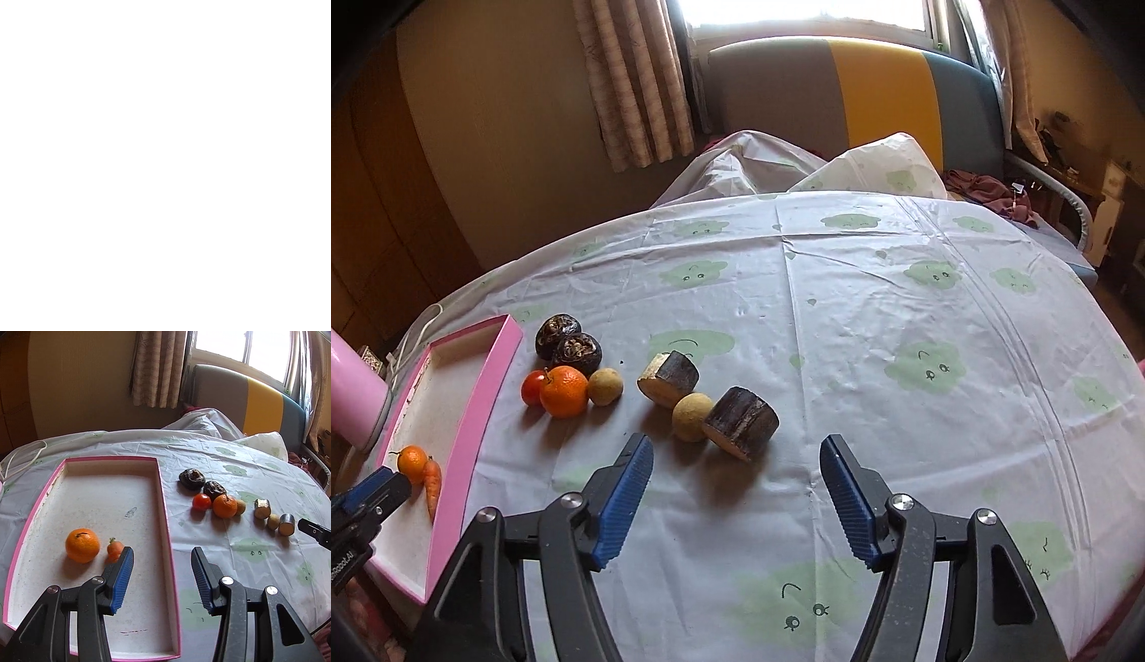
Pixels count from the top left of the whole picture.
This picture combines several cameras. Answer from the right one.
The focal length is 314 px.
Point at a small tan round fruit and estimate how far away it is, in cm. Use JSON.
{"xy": [690, 417], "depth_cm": 17.3}
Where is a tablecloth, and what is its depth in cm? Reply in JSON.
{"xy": [890, 316], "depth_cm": 22.3}
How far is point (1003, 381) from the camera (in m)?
0.165
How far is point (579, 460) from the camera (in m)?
0.183
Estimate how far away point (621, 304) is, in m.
0.289
